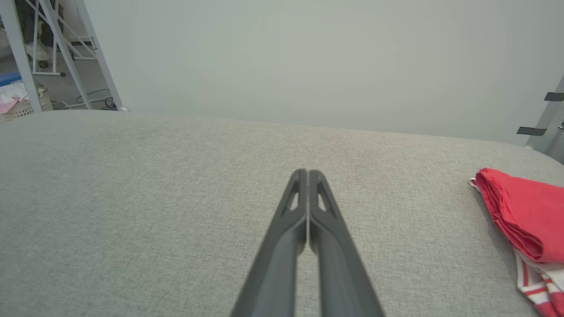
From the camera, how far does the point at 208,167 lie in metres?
0.35

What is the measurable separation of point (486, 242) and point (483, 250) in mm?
13

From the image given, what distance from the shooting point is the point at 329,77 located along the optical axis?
64.2 cm

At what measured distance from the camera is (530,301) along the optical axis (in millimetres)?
198

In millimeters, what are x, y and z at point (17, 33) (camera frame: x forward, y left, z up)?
(977, 1008, 477)

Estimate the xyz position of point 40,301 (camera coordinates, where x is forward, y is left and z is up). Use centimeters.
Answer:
(22.3, 20.5, -12.1)

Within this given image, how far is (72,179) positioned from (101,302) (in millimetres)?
199

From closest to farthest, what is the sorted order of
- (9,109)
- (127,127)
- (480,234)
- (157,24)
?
(480,234) < (127,127) < (157,24) < (9,109)

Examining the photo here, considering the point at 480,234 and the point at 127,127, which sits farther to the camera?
the point at 127,127

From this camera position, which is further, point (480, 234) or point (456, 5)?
point (456, 5)

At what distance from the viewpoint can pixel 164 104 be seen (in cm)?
81.6

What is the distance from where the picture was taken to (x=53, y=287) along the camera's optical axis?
232 millimetres

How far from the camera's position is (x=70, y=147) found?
41.5 centimetres

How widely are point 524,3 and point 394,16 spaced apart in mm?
249

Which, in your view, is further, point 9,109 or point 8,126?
point 9,109

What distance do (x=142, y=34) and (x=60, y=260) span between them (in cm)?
63.8

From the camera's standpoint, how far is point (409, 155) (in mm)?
377

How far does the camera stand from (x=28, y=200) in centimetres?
31.9

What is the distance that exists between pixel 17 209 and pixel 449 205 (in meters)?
0.50

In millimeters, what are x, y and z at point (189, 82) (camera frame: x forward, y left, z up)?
(748, 263, 217)

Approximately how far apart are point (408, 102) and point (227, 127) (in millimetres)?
454

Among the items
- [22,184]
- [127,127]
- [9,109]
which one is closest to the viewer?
[22,184]

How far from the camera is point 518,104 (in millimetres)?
566
